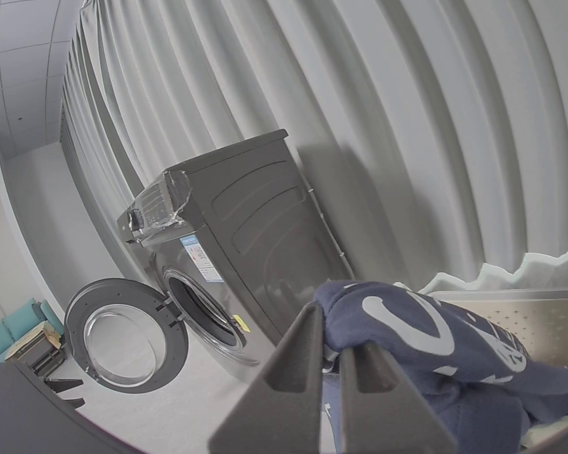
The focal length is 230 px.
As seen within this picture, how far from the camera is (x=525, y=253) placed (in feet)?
2.02

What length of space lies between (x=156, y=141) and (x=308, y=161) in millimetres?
1088

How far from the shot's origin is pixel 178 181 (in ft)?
1.39

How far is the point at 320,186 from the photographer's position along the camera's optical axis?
88.5 centimetres

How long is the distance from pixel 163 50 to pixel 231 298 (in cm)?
132.5

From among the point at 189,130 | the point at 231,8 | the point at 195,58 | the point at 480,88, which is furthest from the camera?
the point at 189,130

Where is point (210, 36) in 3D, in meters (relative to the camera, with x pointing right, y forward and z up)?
(-0.356, 0.778, 0.787)

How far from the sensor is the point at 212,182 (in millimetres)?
476

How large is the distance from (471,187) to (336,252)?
0.54m

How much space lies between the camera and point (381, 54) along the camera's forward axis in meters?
0.54

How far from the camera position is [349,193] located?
871mm

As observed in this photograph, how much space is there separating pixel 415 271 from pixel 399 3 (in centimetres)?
100.3

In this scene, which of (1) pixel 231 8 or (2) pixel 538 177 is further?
(1) pixel 231 8

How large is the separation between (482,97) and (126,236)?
3.977 feet

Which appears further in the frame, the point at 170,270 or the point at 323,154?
the point at 323,154

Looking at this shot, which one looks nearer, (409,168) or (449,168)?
(449,168)

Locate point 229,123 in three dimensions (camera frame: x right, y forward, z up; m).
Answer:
(-0.273, 1.025, 0.477)

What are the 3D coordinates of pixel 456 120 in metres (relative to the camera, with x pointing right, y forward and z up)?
(0.546, 0.554, 0.324)

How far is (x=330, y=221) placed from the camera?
3.126ft

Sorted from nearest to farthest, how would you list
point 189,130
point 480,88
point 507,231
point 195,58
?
1. point 480,88
2. point 507,231
3. point 195,58
4. point 189,130

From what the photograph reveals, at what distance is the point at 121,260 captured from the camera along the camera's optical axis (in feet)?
9.71

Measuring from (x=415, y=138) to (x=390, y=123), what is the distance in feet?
0.38

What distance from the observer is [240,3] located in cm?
64.4
